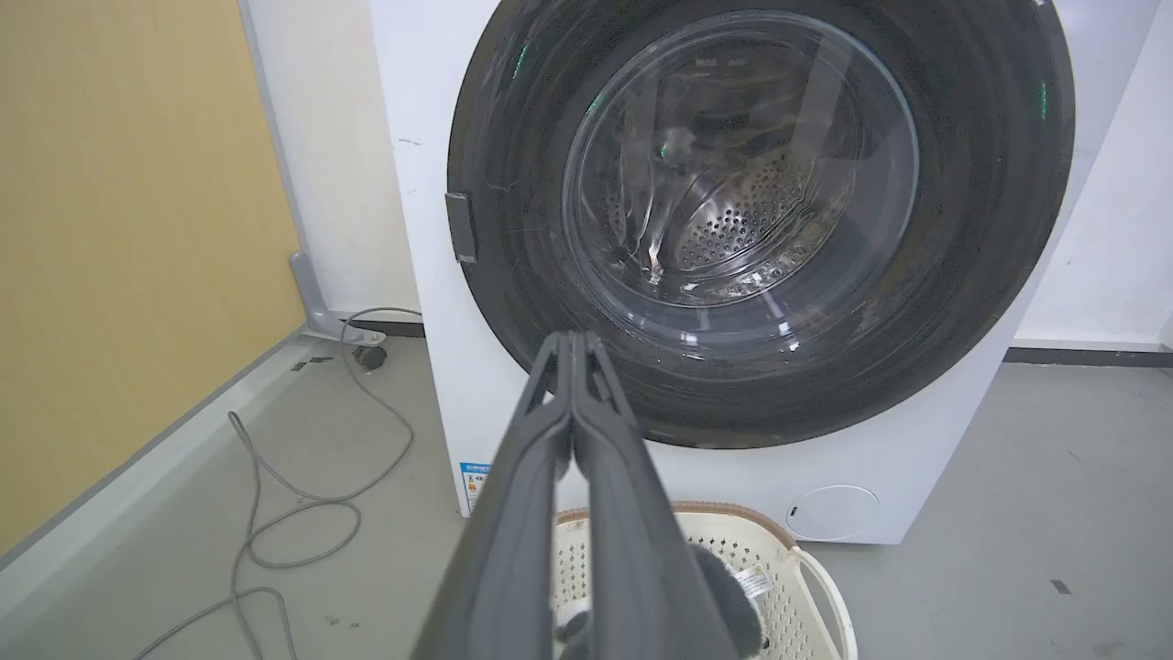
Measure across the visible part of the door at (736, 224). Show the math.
Physical size: about 48.3 cm
Edges: (449, 224), (1052, 224)
Size in the image = 1052 - 449 = 603 px
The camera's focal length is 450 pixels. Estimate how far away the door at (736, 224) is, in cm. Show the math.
Depth = focal length * physical size / size in the image = 450 * 48.3 / 603 = 36.0 cm
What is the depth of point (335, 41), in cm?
84.5
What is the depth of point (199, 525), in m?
0.68
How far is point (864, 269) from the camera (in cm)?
42.3
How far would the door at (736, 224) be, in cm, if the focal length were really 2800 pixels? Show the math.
Depth = focal length * physical size / size in the image = 2800 * 48.3 / 603 = 224.3 cm
